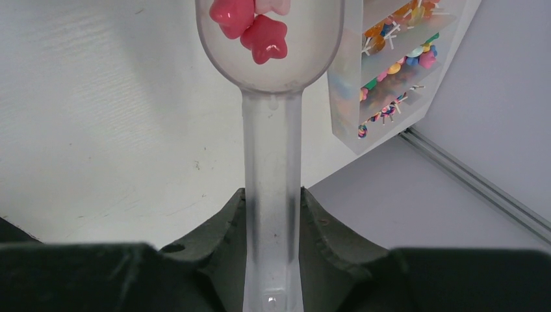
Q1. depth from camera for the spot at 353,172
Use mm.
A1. 651

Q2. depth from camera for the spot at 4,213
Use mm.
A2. 234

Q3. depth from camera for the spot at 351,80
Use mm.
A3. 323

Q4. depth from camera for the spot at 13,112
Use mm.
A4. 194

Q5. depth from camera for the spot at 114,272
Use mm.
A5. 32

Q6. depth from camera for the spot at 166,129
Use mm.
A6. 274

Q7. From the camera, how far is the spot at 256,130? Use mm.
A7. 113

